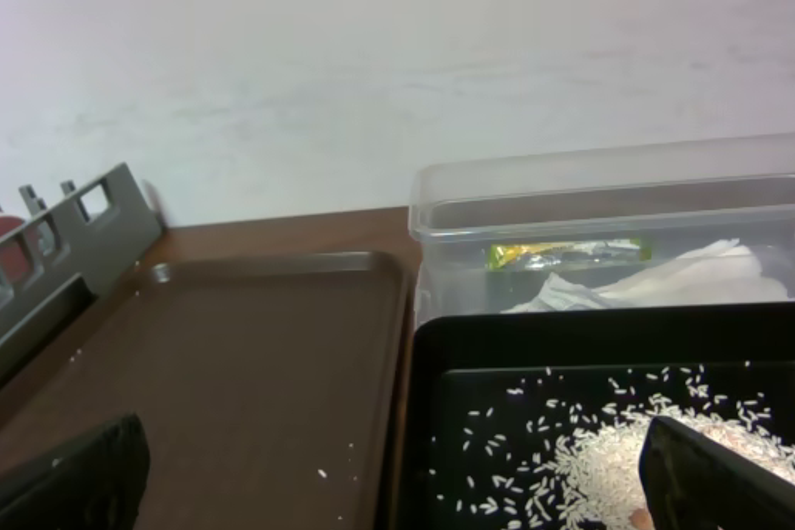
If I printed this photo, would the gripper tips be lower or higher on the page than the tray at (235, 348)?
lower
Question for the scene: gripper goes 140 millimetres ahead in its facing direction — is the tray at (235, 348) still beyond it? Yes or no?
yes
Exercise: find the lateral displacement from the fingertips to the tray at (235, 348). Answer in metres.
0.127 metres left
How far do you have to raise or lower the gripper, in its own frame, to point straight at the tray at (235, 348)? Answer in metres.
0.153 metres down
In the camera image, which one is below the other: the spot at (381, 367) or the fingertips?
the fingertips
